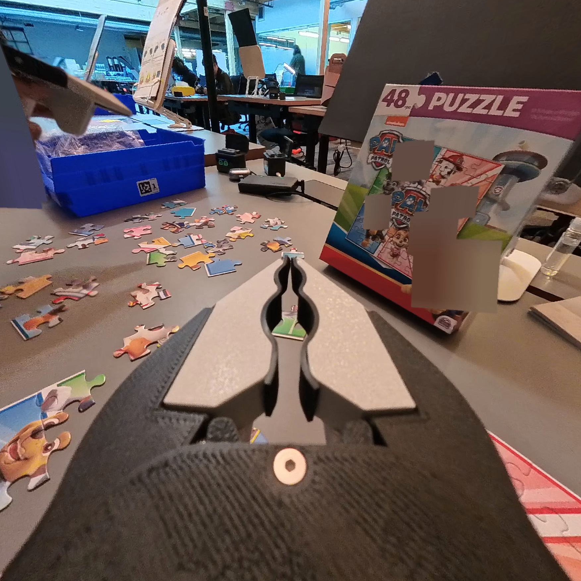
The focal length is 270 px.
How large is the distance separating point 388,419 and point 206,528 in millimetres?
42

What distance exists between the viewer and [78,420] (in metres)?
0.205

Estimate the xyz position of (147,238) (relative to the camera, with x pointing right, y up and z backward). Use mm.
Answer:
(-228, 85, -427)

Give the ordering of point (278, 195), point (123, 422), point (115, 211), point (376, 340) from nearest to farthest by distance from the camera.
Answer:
1. point (123, 422)
2. point (376, 340)
3. point (115, 211)
4. point (278, 195)

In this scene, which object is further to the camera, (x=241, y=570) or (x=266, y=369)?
(x=266, y=369)

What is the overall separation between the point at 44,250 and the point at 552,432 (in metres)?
0.611

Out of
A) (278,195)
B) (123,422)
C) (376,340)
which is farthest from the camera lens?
(278,195)

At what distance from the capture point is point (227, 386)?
0.227 ft

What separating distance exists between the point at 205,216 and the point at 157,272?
0.183m

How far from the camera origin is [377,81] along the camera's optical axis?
35.5 centimetres

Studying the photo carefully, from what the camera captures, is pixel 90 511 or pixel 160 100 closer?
pixel 90 511

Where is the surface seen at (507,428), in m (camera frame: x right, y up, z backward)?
(0.167, -0.105, -0.207)

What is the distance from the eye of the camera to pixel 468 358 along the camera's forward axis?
0.847 ft

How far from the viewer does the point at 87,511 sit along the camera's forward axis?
49mm

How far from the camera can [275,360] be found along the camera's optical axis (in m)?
0.076

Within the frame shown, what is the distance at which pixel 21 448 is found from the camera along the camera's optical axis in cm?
18.9

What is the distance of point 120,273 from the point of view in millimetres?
353

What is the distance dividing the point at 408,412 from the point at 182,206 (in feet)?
1.858

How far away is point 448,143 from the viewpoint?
0.248m

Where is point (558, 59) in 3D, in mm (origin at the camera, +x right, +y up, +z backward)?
(245, 211, -234)

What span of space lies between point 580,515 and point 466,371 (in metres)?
0.104

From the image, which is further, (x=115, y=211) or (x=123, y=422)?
(x=115, y=211)

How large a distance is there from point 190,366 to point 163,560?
0.130 ft
